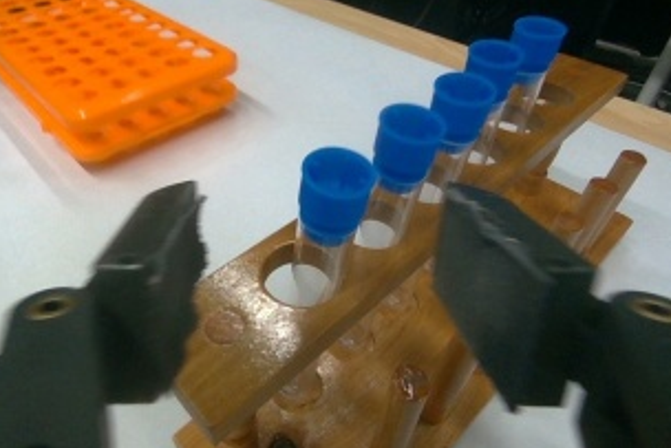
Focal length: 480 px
The orange rack seen at [118, 76], as compared with the wooden tube rack seen at [259, 338], is found further to the left in the image.
From the camera's view, relative to the blue cap seen at [338, 173], the orange rack seen at [118, 76] is on the left.
Relative to the orange rack seen at [118, 76], the blue cap seen at [338, 173] in camera depth is closer.
toward the orange rack seen at [118, 76], the camera-relative depth direction for the wooden tube rack seen at [259, 338]: farther
In image terms, the vertical direction the wooden tube rack seen at [259, 338] must move to reach the blue cap seen at [338, 173] is up.
